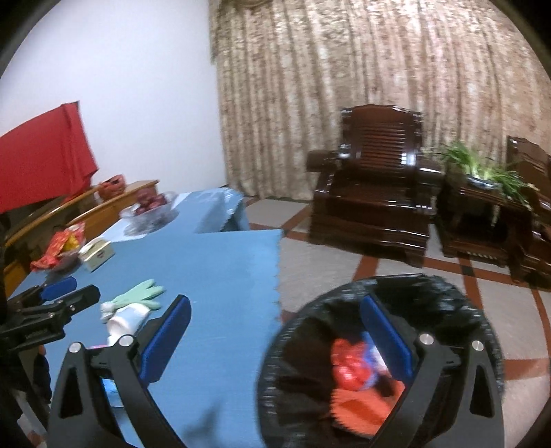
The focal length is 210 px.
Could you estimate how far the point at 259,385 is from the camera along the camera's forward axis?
0.203 m

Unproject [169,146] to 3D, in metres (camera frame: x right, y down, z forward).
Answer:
(-1.086, -0.900, 1.841)

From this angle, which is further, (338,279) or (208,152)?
(208,152)

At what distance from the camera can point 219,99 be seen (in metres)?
2.226

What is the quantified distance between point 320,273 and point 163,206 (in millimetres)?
876

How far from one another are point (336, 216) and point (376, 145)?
0.764 meters

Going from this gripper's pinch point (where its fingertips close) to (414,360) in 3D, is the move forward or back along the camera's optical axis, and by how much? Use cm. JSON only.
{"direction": "back", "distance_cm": 7.5}

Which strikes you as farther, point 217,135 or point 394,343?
point 217,135

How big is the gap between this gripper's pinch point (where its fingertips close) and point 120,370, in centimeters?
10.0

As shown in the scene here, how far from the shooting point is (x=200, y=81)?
6.248 ft

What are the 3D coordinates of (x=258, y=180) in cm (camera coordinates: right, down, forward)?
(-21.2, -64.7, 245.8)

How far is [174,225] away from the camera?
720 mm

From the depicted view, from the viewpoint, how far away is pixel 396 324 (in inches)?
2.93

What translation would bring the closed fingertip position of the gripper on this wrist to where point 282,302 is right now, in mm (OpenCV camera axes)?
(33, 294, 879)

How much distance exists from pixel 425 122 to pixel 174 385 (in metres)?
2.091

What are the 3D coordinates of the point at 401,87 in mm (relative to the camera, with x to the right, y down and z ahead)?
(1065, -1252, 1229)

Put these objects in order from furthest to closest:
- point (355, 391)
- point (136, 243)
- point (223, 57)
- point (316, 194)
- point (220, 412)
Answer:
point (223, 57) → point (316, 194) → point (136, 243) → point (355, 391) → point (220, 412)

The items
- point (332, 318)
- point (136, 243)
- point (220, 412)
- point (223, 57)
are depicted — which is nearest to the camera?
point (220, 412)

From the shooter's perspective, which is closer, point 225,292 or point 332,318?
point 332,318

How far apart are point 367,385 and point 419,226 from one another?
106.4 cm

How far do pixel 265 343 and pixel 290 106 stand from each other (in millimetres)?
2189

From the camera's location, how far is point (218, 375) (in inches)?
9.22

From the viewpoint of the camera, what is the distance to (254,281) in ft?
1.356

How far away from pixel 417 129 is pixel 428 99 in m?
0.382

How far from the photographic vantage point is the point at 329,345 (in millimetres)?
291

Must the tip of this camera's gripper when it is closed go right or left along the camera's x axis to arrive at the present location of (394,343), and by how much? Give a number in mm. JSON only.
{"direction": "right", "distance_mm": 46}

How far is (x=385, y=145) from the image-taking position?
1.420 meters
